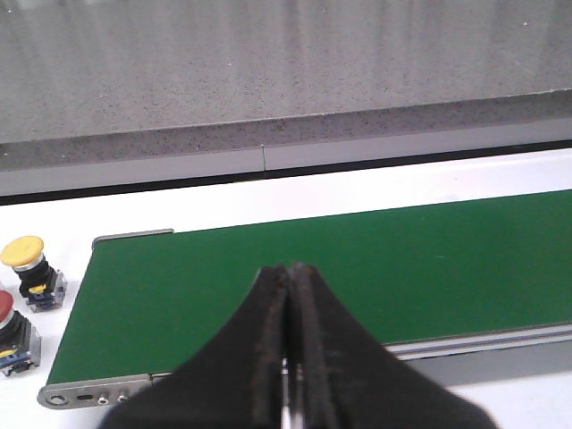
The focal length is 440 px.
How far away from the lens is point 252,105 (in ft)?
1.893

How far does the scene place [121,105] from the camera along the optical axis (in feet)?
1.961

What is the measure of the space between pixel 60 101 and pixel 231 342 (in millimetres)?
641

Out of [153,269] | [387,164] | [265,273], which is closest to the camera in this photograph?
[265,273]

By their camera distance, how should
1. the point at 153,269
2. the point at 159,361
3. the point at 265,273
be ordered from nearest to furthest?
the point at 265,273, the point at 159,361, the point at 153,269

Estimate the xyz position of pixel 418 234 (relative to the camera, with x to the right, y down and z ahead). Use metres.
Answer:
(0.123, 0.037, 0.410)

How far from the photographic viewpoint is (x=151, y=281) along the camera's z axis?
385 millimetres

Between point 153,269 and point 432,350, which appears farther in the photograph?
point 153,269

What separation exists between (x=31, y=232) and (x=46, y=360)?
0.198 meters

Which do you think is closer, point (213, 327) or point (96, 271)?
point (213, 327)

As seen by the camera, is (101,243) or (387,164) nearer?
(101,243)

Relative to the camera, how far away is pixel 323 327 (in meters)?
0.084

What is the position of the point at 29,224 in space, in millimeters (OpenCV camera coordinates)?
(-324, 38, 558)

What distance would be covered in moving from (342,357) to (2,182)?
0.639 m

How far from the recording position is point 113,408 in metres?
0.058

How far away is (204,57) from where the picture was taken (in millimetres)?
720

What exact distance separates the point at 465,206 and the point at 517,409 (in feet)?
0.595

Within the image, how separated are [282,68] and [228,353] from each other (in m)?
0.634

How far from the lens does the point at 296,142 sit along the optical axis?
22.65 inches

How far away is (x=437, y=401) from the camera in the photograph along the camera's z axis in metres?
0.062

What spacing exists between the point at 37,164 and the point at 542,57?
2.331 ft

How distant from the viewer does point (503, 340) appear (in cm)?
33.2

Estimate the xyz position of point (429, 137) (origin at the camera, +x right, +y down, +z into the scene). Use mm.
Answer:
(193, -78, 596)
